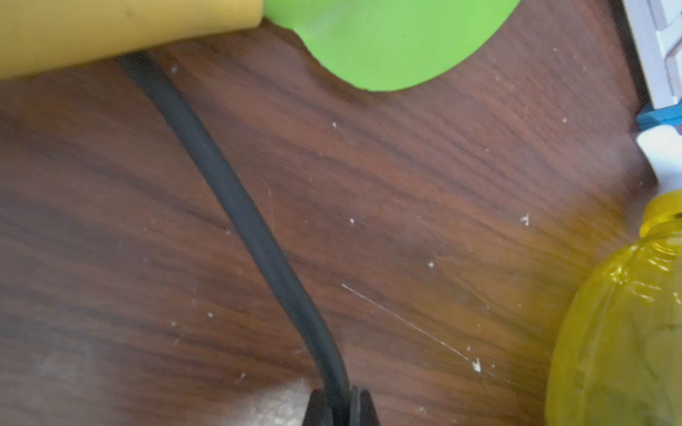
Using depth, how far is the surface at 563,10 from the surface at 561,92, in centimeters? 3
What depth would a depth sensor at the camera report for the surface at 561,92, in centimeters? 14
I'd like the distance from the camera to the surface at 563,10. In centimeters, please. 14
At what distance from the camera does the surface at 212,102 appear, in centimeters? 9
What's the camera's distance to the surface at 305,229, in centimeters? 10
How far off is the surface at 218,220 from whoever took this picture, in centimeters? 9
camera to the surface at 186,309 distance pls
In centimeters, please. 9
What's the camera depth reading for the surface at 386,216, in centimeters? 11
